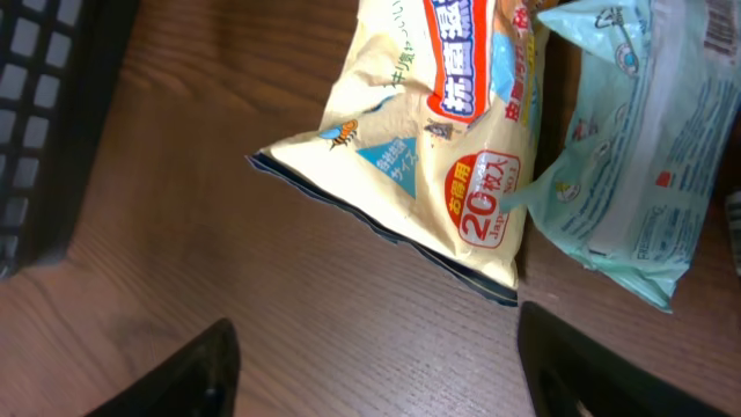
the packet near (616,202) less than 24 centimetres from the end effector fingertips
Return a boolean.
True
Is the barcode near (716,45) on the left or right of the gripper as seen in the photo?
Right.
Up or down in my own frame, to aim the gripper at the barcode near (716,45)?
Up.
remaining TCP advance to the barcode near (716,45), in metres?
0.068 metres.
